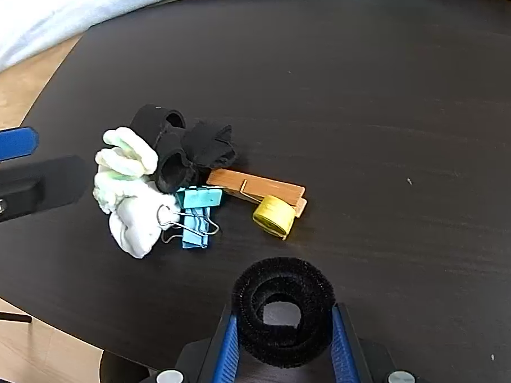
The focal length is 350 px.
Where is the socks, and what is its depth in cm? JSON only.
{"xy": [126, 193], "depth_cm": 17.6}
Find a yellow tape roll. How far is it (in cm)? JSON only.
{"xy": [275, 212], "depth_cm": 16.7}
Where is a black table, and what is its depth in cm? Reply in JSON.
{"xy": [396, 120], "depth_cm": 20.8}
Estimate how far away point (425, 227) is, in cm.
17.5
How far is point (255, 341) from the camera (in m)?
0.113
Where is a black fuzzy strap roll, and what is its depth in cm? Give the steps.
Pixel: (286, 280)
Edges: (277, 366), (287, 257)
Size in pixels = √((287 - 277)² + (366 - 257)²) = 109 px
Physical size ≈ 3.8 cm
Depth = focal length × physical size / size in pixels = 350 × 3.8 / 109 = 12.2 cm
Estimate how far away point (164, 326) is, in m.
0.183
